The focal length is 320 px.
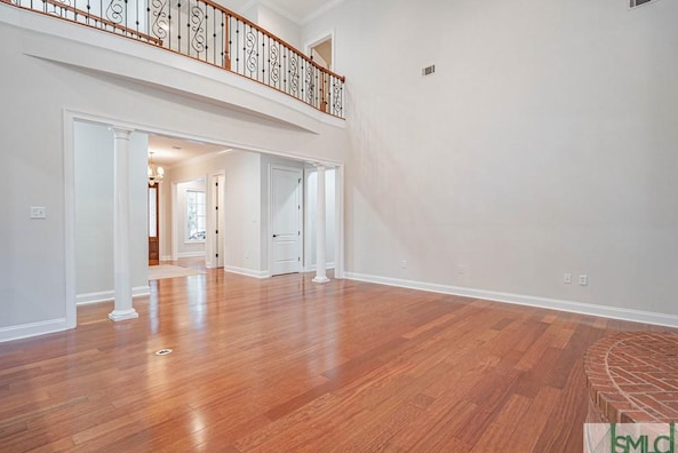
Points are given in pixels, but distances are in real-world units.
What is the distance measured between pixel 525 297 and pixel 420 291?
1548 mm

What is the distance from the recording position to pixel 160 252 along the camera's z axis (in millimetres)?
9850

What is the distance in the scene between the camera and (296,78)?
23.0 feet

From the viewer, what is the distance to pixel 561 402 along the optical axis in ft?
6.98

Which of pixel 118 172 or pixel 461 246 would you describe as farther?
pixel 461 246

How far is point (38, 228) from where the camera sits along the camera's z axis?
3.30 m

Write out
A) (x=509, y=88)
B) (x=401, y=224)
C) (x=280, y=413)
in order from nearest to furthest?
1. (x=280, y=413)
2. (x=509, y=88)
3. (x=401, y=224)

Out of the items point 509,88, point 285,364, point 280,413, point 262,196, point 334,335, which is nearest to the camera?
point 280,413

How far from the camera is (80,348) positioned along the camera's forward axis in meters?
2.96

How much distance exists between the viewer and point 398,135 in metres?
5.92

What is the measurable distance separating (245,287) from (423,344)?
365cm

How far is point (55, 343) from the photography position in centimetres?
306

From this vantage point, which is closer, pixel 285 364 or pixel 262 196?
pixel 285 364

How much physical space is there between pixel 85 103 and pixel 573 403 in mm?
5133

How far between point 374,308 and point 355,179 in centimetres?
301

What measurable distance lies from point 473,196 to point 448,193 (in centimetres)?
40

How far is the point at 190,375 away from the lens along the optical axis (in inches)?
96.5

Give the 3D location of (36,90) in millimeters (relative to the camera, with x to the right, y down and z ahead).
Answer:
(-3051, -1364, 3240)

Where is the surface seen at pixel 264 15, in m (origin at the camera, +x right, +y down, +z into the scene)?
(-1.63, -4.62, 7.13)

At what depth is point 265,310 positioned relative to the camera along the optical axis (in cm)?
431

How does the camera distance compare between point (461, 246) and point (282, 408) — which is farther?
point (461, 246)

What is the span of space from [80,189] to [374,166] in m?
4.75

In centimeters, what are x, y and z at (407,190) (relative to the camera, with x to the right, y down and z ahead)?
(122, -64, 580)
